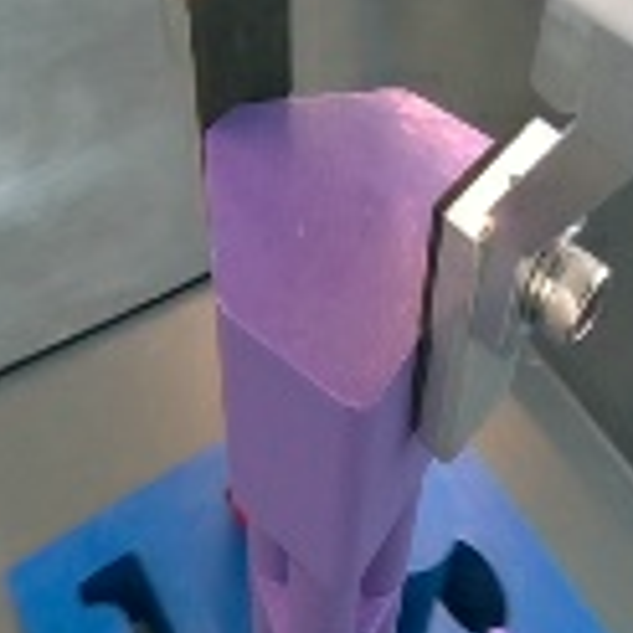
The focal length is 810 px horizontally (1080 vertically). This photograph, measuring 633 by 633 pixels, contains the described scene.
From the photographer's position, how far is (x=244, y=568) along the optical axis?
0.373m

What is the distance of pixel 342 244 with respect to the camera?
13.0 centimetres

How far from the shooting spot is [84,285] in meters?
0.509

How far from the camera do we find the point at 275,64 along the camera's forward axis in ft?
0.525

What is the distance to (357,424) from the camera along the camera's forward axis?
0.383 feet

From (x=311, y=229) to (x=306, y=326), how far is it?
0.054 ft

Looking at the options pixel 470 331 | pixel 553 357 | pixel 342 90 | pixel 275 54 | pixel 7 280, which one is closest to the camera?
pixel 470 331

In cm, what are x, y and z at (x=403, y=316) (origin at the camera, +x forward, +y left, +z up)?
(12.3, -1.3, 0.0)

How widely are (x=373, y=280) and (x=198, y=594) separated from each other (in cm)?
26.5

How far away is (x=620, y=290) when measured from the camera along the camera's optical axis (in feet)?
1.599

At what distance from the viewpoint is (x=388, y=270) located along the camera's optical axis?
0.418ft

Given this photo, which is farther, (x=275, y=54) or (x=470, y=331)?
(x=275, y=54)

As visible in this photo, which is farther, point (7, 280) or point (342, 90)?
point (342, 90)

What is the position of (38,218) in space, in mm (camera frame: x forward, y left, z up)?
(499, 171, 45)

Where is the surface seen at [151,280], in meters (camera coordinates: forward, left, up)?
(0.529, 0.108, 0.017)

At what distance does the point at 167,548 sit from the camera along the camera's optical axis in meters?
0.376

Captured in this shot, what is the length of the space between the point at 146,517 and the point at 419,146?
0.276 m

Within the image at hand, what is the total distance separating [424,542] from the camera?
0.889ft

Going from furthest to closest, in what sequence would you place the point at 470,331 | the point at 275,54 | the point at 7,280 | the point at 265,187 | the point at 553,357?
the point at 553,357 → the point at 7,280 → the point at 275,54 → the point at 265,187 → the point at 470,331

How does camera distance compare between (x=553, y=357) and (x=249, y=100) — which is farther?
(x=553, y=357)

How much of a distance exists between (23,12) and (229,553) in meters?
0.290

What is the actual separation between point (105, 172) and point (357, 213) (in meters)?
0.414

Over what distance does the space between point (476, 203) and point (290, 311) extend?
30mm
